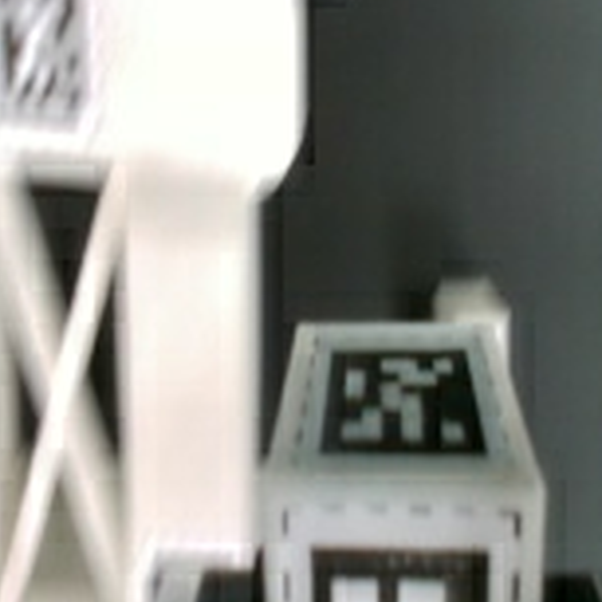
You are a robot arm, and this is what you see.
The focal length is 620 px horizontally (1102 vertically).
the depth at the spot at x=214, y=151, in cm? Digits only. 16.2
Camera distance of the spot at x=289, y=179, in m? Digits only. 0.250
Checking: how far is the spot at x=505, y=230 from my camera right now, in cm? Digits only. 25.2
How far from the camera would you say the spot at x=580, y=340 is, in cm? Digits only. 25.9
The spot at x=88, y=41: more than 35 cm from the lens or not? nope
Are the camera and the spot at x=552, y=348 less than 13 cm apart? nope
